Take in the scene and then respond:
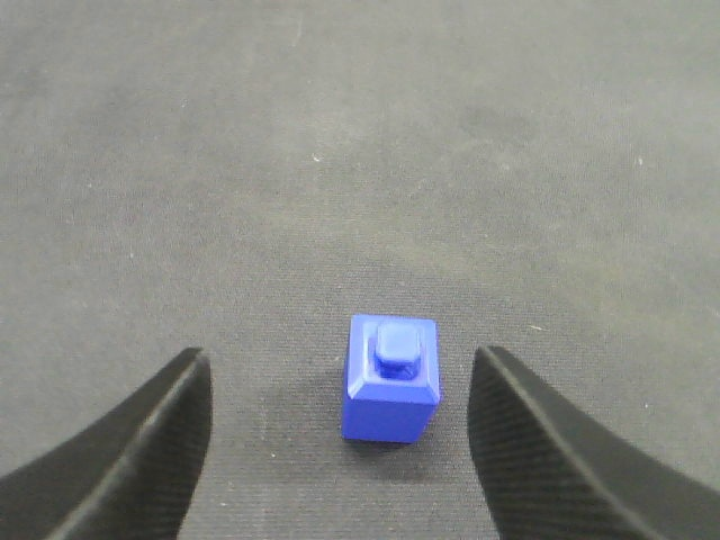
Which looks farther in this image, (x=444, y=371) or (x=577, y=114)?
(x=577, y=114)

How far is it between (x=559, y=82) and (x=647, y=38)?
142 mm

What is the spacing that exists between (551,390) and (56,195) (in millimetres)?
403

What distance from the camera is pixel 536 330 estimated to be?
14.78 inches

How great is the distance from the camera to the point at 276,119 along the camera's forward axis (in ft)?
1.57

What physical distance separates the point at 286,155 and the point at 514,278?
203 millimetres

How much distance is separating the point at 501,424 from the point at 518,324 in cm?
28.3

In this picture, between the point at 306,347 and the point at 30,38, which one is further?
the point at 30,38

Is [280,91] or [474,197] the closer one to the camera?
[474,197]

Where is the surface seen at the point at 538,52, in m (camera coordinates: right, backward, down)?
(0.192, -0.563, -0.195)

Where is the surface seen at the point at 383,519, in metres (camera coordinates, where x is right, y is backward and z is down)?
(0.019, -0.303, 0.148)

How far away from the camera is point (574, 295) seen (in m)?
0.39

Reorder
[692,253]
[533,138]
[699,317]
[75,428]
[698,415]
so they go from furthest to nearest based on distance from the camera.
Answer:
1. [533,138]
2. [692,253]
3. [699,317]
4. [698,415]
5. [75,428]

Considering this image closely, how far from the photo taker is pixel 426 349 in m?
0.28

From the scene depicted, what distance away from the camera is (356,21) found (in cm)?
57.2

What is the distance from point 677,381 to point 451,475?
165 millimetres

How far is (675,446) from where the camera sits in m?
0.34

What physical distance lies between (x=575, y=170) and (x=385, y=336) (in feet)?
0.92

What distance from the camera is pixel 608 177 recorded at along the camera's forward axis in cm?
46.5

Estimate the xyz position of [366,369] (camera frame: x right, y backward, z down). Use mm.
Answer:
(9, -277, 62)

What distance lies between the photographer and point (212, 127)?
467 mm

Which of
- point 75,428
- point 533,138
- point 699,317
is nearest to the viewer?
point 75,428

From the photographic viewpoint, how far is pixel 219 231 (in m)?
0.40
